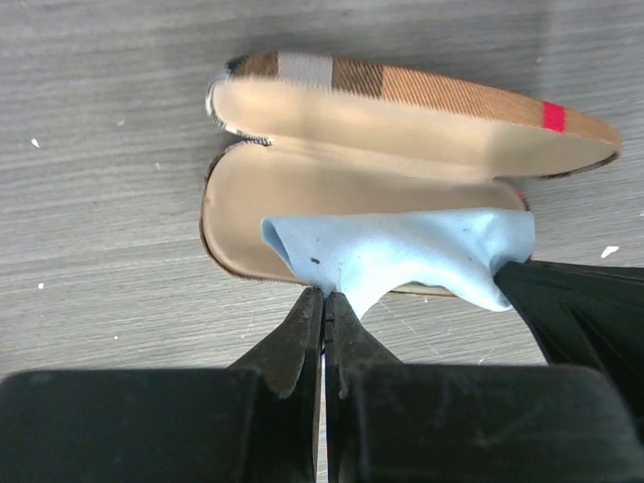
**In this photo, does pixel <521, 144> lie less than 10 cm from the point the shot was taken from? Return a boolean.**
false

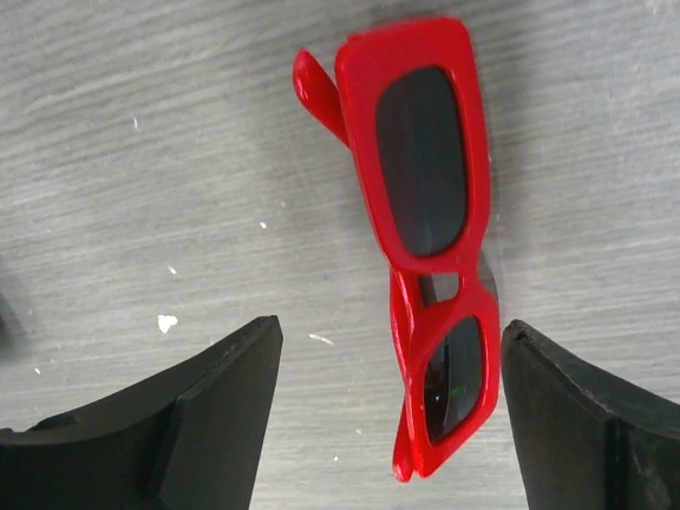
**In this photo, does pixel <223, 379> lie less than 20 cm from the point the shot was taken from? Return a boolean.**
true

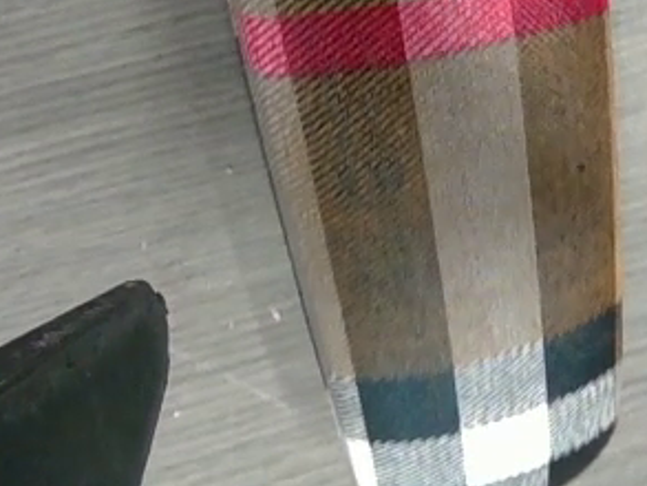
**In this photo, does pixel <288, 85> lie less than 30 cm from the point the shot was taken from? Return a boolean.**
true

